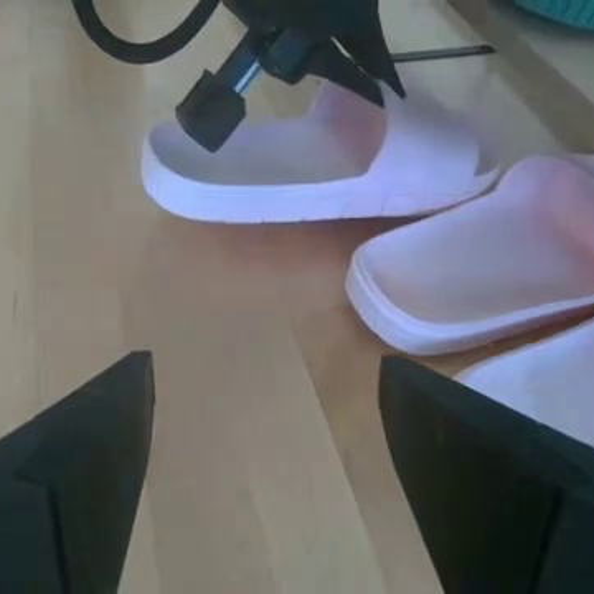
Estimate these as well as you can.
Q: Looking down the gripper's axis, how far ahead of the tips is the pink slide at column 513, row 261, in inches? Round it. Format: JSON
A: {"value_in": 8}
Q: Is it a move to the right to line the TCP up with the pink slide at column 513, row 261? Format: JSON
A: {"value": true}
